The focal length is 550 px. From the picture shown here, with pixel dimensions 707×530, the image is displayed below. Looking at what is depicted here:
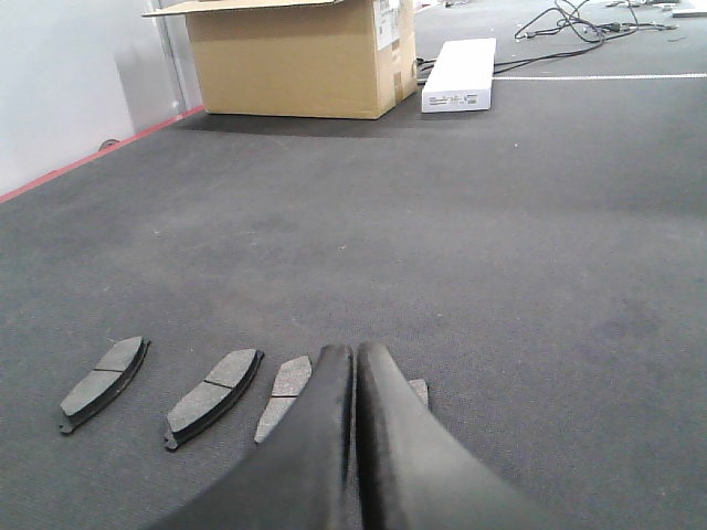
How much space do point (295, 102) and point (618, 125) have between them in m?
0.640

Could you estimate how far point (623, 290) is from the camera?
1.740 ft

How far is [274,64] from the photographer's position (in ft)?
3.862

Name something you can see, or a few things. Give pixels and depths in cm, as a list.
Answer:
- pale wall (66,83): 109.7 cm
- red strip (101,154): 113.0 cm

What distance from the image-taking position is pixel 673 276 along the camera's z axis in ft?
1.777

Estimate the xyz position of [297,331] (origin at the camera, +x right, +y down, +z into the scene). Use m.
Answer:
(-0.053, 0.081, 0.527)

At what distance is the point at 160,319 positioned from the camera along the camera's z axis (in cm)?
57.1

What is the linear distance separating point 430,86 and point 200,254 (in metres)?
0.669

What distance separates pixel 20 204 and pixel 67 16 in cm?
42.3

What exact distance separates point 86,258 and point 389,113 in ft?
2.258

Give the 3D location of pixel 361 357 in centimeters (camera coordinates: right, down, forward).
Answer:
(0.2, 2.4, 11.7)

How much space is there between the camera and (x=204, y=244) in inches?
28.08

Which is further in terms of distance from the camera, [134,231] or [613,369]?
[134,231]

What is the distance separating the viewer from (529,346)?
475 mm

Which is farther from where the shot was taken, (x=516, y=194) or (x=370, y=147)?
(x=370, y=147)

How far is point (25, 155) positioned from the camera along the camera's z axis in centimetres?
102.6

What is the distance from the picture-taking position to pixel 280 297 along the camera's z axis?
22.91 inches

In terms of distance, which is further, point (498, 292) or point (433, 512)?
point (498, 292)
